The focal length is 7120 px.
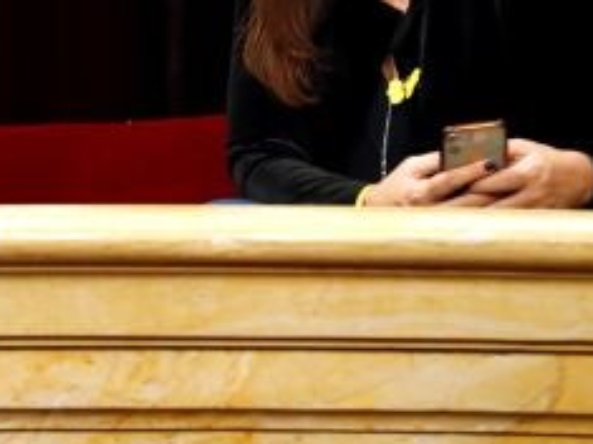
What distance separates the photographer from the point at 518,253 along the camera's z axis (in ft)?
17.7

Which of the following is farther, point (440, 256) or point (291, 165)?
point (291, 165)

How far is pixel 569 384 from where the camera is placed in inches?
214

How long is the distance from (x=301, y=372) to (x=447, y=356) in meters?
0.11

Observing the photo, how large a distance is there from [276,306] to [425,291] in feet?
0.38

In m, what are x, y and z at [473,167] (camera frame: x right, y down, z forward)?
(0.15, -0.05, 6.10)

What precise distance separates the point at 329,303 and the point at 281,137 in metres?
1.27

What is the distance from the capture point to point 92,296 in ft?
17.6

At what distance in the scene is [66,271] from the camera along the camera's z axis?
537 centimetres

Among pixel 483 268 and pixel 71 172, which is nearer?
pixel 483 268

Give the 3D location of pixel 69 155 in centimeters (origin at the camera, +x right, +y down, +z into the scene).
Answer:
(-23, -7, 733)

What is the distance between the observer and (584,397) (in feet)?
17.8

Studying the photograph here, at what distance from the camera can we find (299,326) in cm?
537

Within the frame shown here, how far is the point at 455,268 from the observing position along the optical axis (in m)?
5.40

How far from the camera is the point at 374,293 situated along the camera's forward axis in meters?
5.39

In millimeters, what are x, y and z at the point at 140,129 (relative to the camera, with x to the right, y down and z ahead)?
(-161, -95, 7314)

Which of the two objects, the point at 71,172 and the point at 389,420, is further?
the point at 71,172

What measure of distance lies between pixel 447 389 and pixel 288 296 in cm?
14

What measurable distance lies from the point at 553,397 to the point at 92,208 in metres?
0.38

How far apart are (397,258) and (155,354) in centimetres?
20

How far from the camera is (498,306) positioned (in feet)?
17.8
